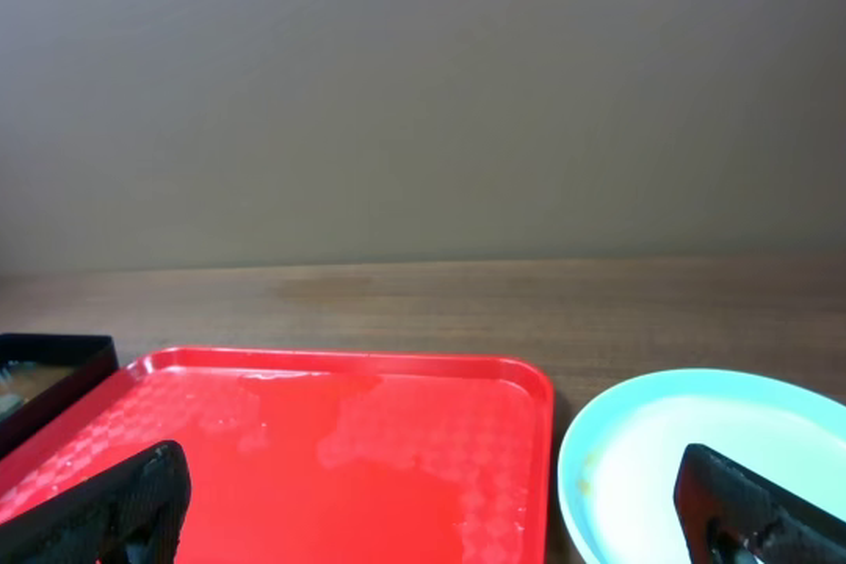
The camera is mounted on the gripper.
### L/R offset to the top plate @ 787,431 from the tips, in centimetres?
To line the gripper up with the top plate @ 787,431, it needs to move 21.8 centimetres right.

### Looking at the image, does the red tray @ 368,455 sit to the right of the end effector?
nope

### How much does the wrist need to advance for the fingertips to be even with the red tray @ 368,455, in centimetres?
For the fingertips to be even with the red tray @ 368,455, the arm must advance 19.9 centimetres.

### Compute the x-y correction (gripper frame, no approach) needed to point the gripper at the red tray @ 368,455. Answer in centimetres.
Aligning the claw with the red tray @ 368,455 in the gripper's own frame takes 4.6 centimetres left and 18.7 centimetres down.

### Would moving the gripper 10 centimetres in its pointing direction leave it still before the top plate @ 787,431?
yep

